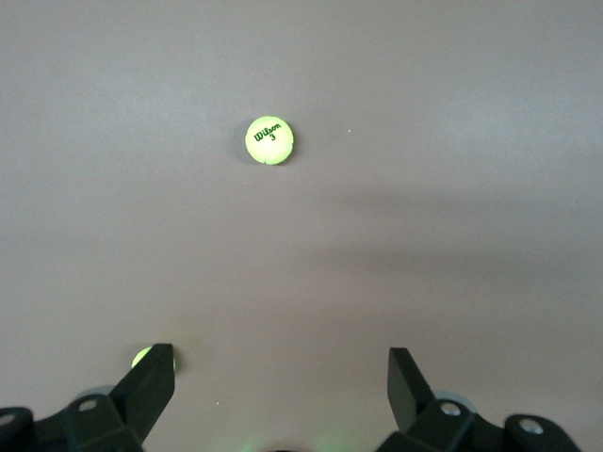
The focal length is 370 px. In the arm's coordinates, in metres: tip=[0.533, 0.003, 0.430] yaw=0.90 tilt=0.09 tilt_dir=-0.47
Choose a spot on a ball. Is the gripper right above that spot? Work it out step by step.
Ball: pixel (268, 140)
Where the gripper would land: (293, 221)
Offset right in the picture ~ -0.030 m
Offset up in the picture ~ 0.124 m
Picture right, in the arm's axes = (cos(yaw), sin(yaw)) = (cos(0.90), sin(0.90)) = (0.622, 0.783)
Picture up, in the arm's axes = (-sin(yaw), cos(yaw)) = (-0.783, 0.622)
Move = offset right * picture right + offset up * picture up = -0.030 * (0.622, 0.783) + 0.124 * (-0.783, 0.622) = (-0.116, 0.054) m
Target = tip + move = (0.533, 0.003) + (-0.116, 0.054) = (0.417, 0.057) m
Distance to move = sqrt((-0.116)**2 + 0.054**2) = 0.128 m
Lined up (within 0.02 m)? 0.128 >= 0.02, so no
